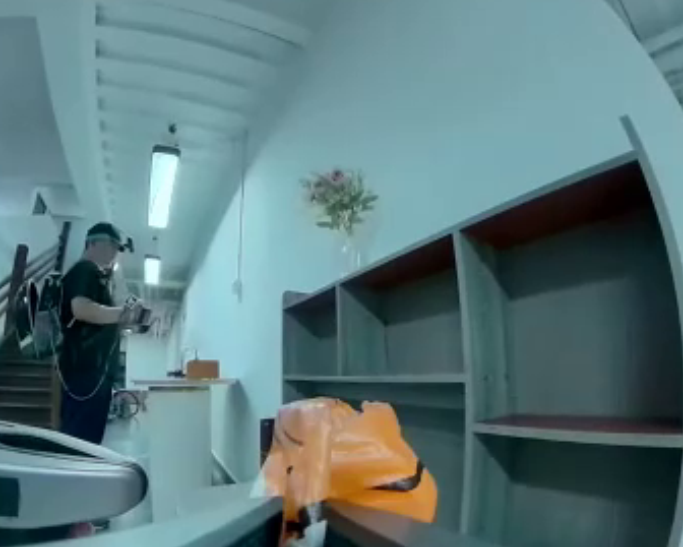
Comparing the shelf at (543, 391) and pixel (564, 466), the smaller distance from the camera belongs to pixel (564, 466).
Between pixel (354, 356) and pixel (318, 76), the one that comes first in depth is pixel (354, 356).
In this image, the depth of pixel (476, 277) is roughly four hundred forty-four millimetres.
Between pixel (283, 141) and pixel (141, 224), the one closer to the camera is pixel (283, 141).
In this image, the depth of pixel (314, 106) is roughly one thousand two hundred eighty millimetres.
